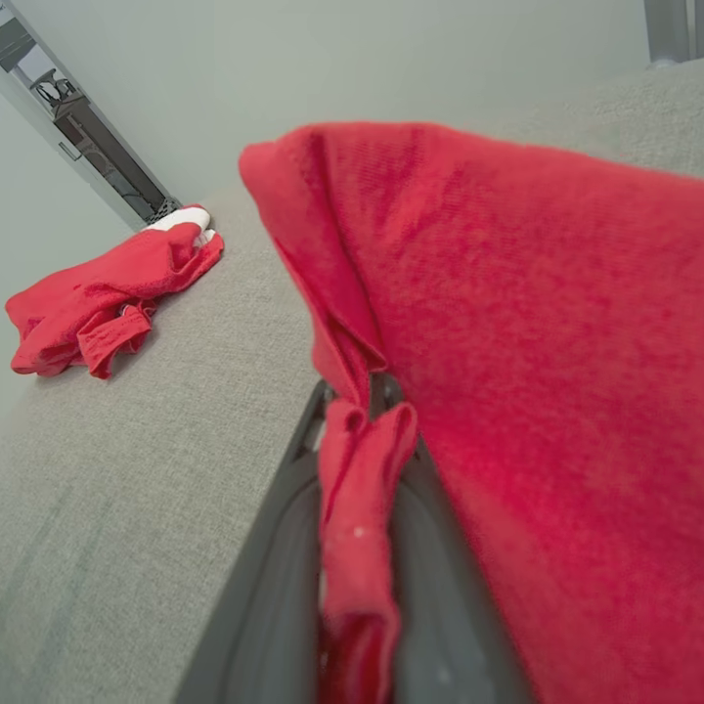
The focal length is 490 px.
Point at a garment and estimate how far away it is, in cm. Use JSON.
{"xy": [79, 314], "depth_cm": 36.0}
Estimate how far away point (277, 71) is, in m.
0.741
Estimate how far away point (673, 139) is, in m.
0.220
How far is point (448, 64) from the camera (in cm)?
61.6
